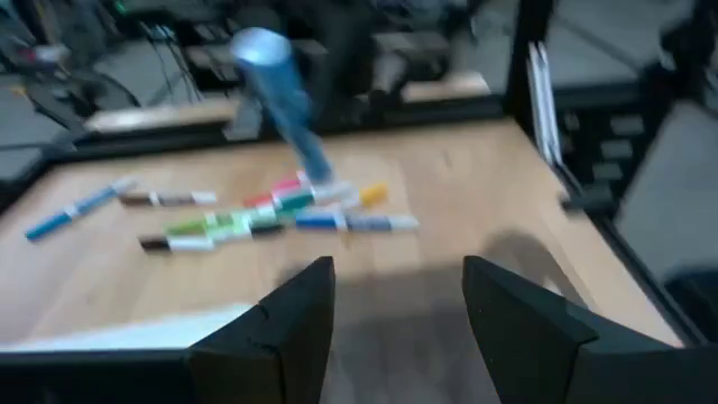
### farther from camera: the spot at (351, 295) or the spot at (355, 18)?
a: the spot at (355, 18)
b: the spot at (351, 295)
b

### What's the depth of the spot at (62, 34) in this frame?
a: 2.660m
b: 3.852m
b

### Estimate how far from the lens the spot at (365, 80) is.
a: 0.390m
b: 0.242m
b

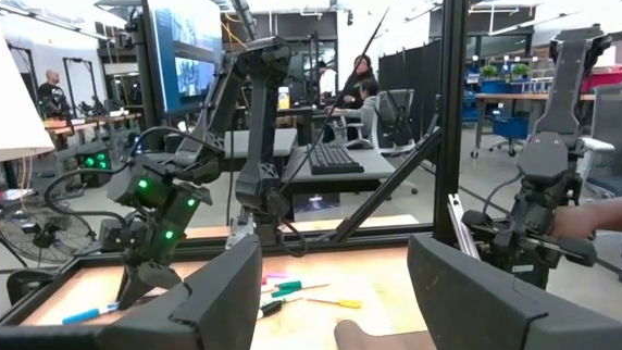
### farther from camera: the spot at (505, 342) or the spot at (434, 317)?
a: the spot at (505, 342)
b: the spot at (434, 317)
b

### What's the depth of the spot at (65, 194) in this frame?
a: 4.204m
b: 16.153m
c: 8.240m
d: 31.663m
a

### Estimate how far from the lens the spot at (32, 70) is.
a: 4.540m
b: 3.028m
a

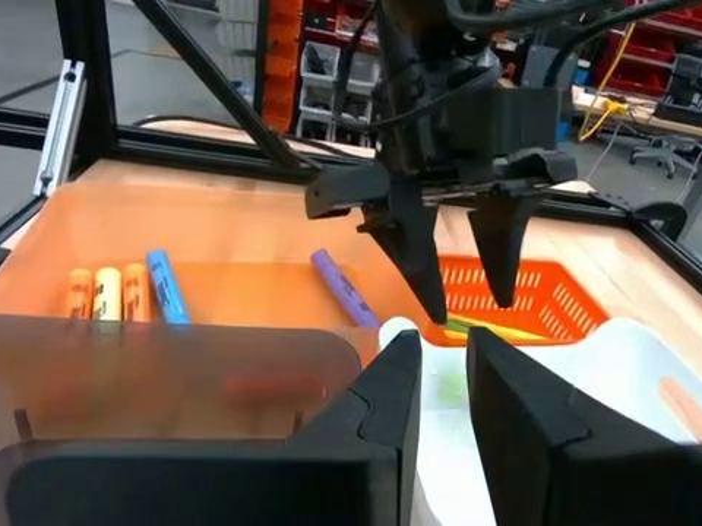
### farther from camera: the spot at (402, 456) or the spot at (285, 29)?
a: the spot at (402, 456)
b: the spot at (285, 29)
b

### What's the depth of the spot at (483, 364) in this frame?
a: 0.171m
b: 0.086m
b

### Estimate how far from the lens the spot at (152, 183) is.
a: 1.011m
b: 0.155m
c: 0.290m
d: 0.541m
d

